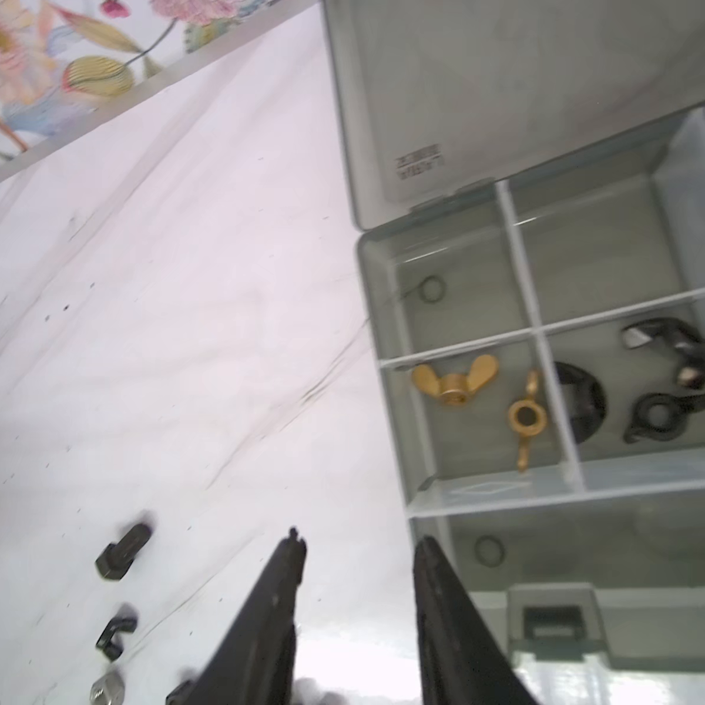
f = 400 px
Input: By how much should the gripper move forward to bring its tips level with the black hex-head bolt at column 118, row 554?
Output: 0.140 m or so.
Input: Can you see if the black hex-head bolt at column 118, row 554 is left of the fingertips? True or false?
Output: True.
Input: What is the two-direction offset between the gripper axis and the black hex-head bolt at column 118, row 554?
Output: Move 0.178 m to the left and 0.190 m down.
